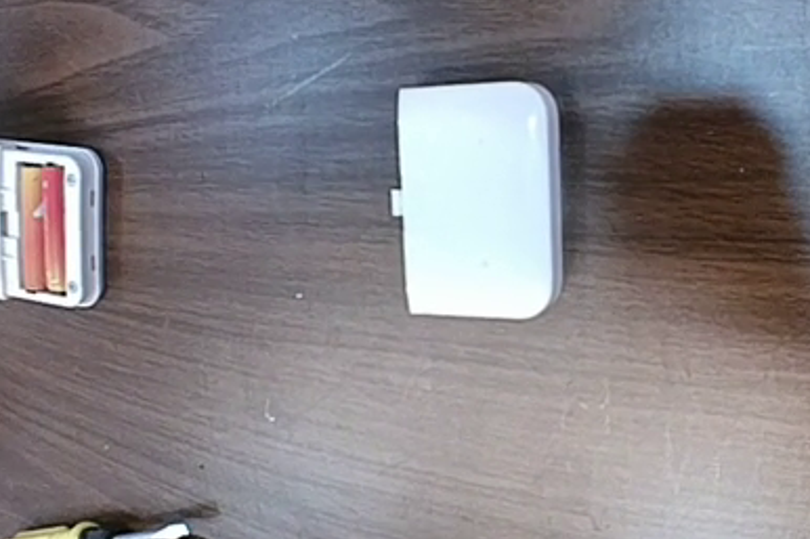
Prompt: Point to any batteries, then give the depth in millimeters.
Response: 43,229, 203 mm

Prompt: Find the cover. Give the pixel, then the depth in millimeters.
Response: 481,198, 162 mm

